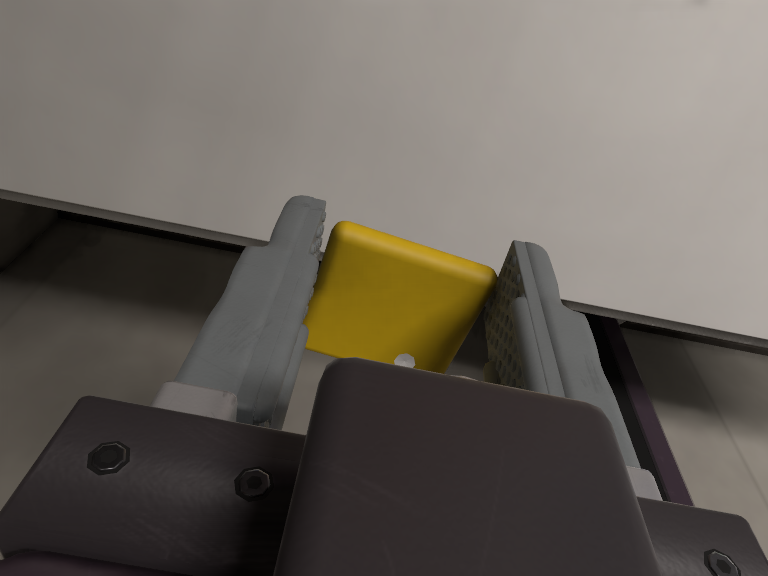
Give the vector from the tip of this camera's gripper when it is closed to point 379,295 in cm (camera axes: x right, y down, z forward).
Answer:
(-0.9, 1.0, -0.1)

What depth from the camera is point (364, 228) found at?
0.148 metres

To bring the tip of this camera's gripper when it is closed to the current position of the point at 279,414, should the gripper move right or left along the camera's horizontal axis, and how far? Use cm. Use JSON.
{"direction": "left", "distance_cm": 3.0}

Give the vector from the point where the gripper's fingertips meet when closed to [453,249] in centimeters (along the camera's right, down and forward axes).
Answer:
(4.9, -2.3, 28.1)

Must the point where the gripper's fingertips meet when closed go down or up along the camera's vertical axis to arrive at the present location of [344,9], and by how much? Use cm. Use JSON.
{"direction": "up", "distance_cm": 16.5}

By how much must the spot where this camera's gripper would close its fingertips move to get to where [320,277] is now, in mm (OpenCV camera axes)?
(-26, 5, -1)

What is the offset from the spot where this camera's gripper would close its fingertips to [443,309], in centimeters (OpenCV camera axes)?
(1.0, 1.5, 0.1)

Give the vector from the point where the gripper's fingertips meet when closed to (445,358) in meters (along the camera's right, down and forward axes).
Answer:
(0.012, 0.031, 0.013)

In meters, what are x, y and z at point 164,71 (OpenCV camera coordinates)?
(-0.149, -0.147, 0.367)

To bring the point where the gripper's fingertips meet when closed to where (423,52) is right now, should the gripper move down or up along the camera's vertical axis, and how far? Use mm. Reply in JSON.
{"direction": "up", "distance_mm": 144}

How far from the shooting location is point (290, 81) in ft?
1.198

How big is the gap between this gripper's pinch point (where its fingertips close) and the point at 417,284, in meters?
0.008

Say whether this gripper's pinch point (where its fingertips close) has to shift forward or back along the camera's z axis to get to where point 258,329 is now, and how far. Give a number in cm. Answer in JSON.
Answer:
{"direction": "back", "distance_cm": 5.7}

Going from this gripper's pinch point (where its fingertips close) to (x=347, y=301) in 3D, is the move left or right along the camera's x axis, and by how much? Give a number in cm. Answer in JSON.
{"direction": "left", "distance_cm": 1.8}

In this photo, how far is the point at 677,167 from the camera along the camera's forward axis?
1.259 feet

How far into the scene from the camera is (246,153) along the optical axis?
39.9 centimetres

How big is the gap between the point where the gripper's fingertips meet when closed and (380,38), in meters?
0.241

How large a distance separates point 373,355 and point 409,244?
0.042 metres

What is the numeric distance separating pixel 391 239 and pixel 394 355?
1.64 inches

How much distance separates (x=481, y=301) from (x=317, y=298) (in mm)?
48
